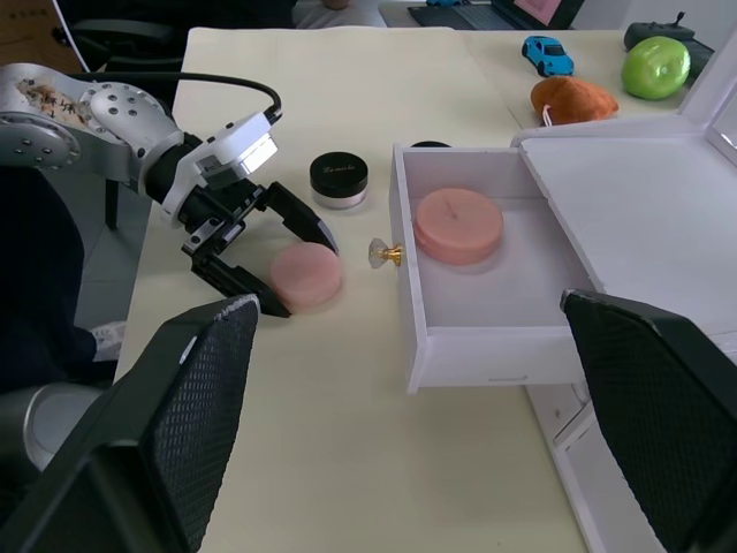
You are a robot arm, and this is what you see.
Question: How far is it from the surface at (x=640, y=369) over to the surface at (x=554, y=144)? Use a full sentence.
Answer: The distance separating the surface at (x=640, y=369) and the surface at (x=554, y=144) is roughly 241 mm.

Question: How far does the camera sit from the surface at (x=564, y=296)? Use a full sentence.
Answer: From the lens, the surface at (x=564, y=296) is about 107 mm away.

Question: From the camera, how far is the surface at (x=503, y=221)? Use a full sentence.
Answer: Measured from the camera, the surface at (x=503, y=221) is 298 mm away.

Question: Distance of the surface at (x=158, y=356) from the lens? Use a full sentence.
Answer: The camera depth at the surface at (x=158, y=356) is 67 mm.

Question: What's the z-distance of the surface at (x=503, y=378) from the camera? Use a full sentence.
Answer: From the viewpoint of this photo, the surface at (x=503, y=378) is 227 mm away.

Question: Ranking the surface at (x=554, y=144) and the surface at (x=456, y=343) by distance from the camera, which comes out farther? Use a full sentence.
Answer: Out of the surface at (x=554, y=144) and the surface at (x=456, y=343), the one further from the camera is the surface at (x=554, y=144).

